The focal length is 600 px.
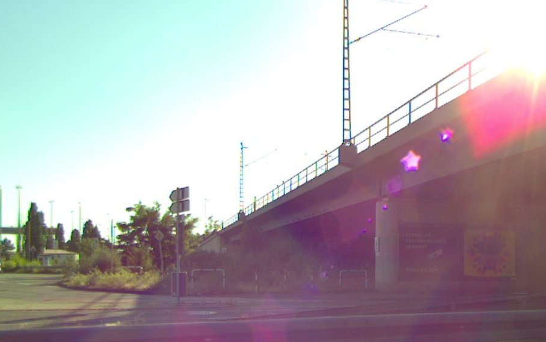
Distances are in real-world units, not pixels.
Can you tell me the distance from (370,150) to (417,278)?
7.35m

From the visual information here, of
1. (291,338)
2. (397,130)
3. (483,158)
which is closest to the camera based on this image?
(291,338)

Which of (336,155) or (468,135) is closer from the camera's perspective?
(468,135)

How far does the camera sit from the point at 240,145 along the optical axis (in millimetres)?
72593

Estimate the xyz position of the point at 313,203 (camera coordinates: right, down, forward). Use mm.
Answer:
(3274, 2436, 46678)

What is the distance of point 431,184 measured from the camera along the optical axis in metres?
28.7

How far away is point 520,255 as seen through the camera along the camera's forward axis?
106 feet

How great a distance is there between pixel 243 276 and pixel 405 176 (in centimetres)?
1060

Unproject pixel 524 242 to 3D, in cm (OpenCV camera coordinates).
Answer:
(1443, 380, 3265)

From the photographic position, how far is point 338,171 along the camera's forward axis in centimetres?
3319

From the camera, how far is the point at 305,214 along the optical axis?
2056 inches

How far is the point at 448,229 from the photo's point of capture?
102 ft

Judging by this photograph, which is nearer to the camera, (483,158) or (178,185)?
(178,185)

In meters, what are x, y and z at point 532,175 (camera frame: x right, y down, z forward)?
(11.42, 0.11, 25.34)

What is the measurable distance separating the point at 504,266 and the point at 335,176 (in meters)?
11.2

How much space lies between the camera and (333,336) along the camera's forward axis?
515 cm

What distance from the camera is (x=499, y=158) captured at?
2195 centimetres

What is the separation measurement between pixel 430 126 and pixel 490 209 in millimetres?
10606

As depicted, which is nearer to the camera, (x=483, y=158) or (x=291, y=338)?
(x=291, y=338)

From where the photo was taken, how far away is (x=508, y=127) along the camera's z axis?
793 inches

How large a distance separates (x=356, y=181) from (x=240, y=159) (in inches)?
1473

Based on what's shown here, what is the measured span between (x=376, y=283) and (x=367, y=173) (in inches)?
274

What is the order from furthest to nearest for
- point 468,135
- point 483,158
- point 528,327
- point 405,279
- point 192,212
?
point 192,212 → point 405,279 → point 468,135 → point 483,158 → point 528,327
